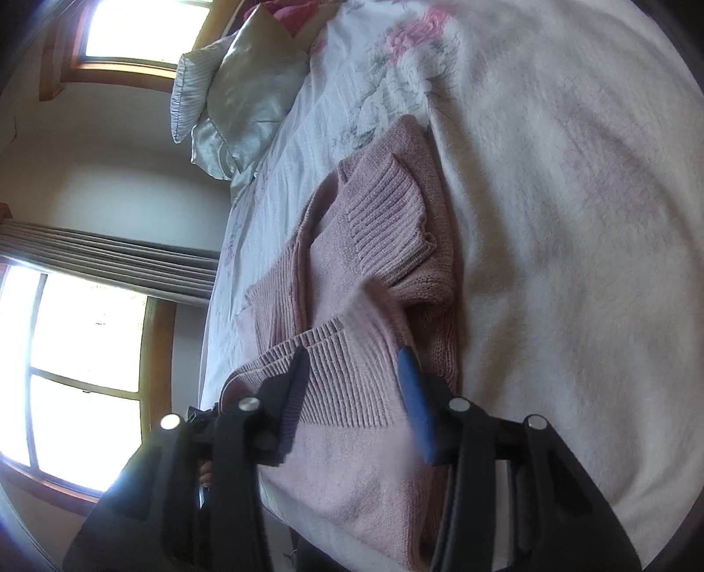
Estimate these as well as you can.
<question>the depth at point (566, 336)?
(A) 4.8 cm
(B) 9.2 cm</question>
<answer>(B)</answer>
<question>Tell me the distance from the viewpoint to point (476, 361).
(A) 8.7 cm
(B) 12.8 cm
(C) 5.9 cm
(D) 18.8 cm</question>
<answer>(B)</answer>
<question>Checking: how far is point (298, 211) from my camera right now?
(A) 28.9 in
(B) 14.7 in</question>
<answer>(B)</answer>
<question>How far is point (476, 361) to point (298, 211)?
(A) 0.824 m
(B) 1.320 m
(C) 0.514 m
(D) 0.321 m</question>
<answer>(D)</answer>
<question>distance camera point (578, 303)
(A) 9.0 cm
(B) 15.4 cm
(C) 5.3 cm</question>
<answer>(A)</answer>
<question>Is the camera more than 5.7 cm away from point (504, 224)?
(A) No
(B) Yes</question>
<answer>(B)</answer>
